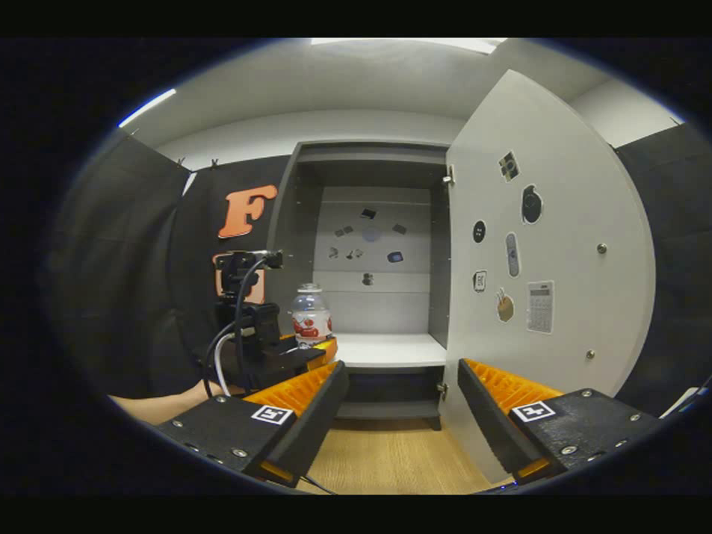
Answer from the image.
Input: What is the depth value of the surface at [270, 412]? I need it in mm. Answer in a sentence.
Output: The surface at [270, 412] sits 75 mm from the camera.
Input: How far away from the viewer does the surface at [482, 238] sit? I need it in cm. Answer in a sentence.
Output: The camera is separated from the surface at [482, 238] by 29.7 cm.
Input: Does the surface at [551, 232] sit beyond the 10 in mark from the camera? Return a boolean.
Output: False
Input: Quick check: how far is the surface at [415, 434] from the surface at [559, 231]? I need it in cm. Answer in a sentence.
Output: The surface at [415, 434] and the surface at [559, 231] are 65.6 cm apart.
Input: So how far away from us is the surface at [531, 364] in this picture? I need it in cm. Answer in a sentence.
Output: The distance from the camera to the surface at [531, 364] is 16.1 cm.
